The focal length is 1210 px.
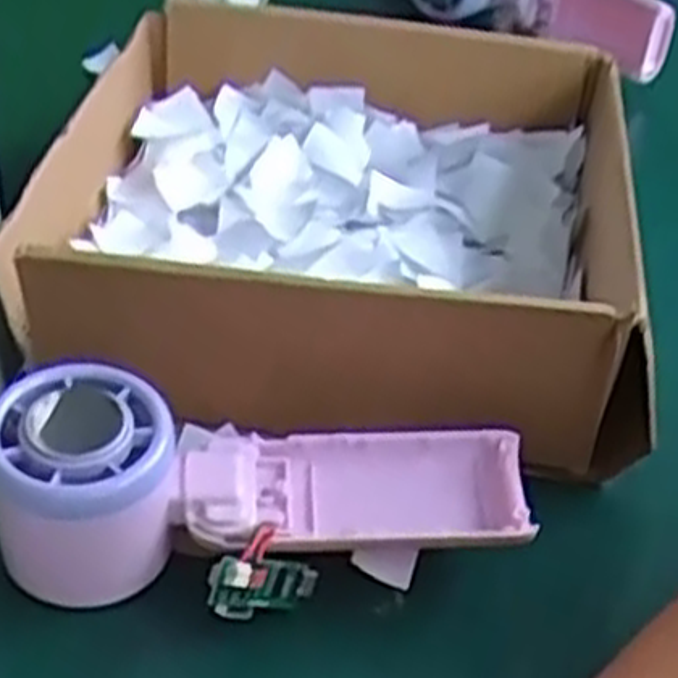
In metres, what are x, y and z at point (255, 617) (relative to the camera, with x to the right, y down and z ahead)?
(-0.026, 0.086, 0.366)

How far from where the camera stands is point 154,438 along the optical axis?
1.169ft

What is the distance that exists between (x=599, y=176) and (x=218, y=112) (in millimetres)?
170

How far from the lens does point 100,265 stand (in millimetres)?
386

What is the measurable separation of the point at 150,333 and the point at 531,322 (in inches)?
4.96

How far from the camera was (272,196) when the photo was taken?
20.39 inches

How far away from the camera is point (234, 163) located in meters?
0.522

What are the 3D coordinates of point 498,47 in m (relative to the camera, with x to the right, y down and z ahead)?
(0.069, -0.126, 0.536)

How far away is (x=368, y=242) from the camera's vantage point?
0.490m

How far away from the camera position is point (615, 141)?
49.9 cm

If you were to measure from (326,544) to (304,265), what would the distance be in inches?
5.76

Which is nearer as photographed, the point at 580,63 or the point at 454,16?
the point at 580,63

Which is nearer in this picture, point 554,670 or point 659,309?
point 554,670

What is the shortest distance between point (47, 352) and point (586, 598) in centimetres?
20.0

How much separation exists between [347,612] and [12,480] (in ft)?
0.366

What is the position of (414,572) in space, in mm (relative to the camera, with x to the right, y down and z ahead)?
(24, 74, 377)

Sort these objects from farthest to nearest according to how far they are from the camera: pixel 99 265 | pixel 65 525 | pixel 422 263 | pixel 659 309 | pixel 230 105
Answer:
pixel 659 309 → pixel 230 105 → pixel 422 263 → pixel 99 265 → pixel 65 525

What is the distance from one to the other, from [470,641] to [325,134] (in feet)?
0.805

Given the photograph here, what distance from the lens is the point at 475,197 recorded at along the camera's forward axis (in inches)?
20.58

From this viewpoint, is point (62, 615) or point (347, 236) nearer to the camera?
point (62, 615)

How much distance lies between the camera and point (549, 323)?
0.384 metres

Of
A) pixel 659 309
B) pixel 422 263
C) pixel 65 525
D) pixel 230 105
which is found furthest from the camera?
pixel 659 309

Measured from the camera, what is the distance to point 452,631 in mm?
382
